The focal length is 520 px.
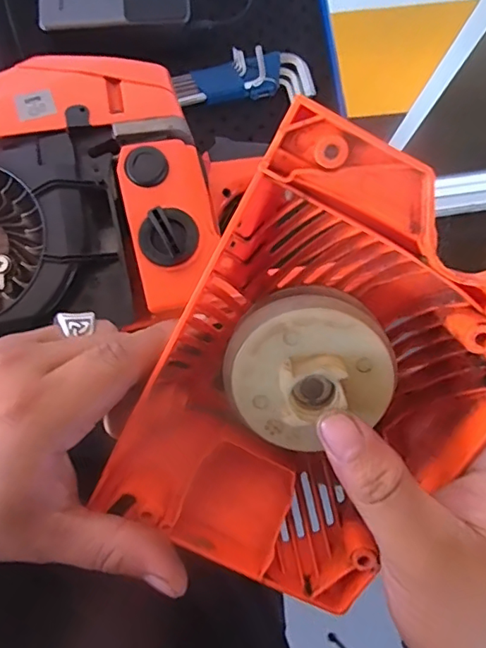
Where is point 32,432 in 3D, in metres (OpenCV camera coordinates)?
(-0.078, 0.040, 0.189)

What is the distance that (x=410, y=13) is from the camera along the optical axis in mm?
665

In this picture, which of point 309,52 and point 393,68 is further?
point 393,68

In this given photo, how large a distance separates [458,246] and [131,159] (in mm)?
1379

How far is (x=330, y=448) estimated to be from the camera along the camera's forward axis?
0.20 meters

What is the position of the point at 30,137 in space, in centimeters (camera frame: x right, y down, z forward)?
(-12.8, -11.2, 30.6)

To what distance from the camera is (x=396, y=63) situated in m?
0.75

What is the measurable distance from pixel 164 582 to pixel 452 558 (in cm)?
10.6

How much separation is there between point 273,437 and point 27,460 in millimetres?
99

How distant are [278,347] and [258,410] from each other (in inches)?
1.20

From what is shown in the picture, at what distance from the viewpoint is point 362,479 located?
195 mm

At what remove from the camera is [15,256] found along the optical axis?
0.31 metres

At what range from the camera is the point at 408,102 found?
856mm

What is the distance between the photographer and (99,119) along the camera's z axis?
1.025 feet

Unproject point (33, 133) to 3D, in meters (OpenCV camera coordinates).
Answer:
(-0.126, -0.114, 0.306)

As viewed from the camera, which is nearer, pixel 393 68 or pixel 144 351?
pixel 144 351

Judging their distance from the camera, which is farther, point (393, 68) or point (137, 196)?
point (393, 68)

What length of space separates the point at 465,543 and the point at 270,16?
0.49 m

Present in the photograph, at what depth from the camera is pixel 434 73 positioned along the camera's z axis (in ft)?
2.60

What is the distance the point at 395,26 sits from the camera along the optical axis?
682 mm

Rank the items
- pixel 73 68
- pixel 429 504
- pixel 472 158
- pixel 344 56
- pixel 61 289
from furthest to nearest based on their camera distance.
pixel 472 158 > pixel 344 56 > pixel 73 68 > pixel 61 289 > pixel 429 504

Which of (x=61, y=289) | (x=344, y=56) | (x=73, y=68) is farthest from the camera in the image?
(x=344, y=56)

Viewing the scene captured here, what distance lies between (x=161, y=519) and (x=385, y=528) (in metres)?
0.09
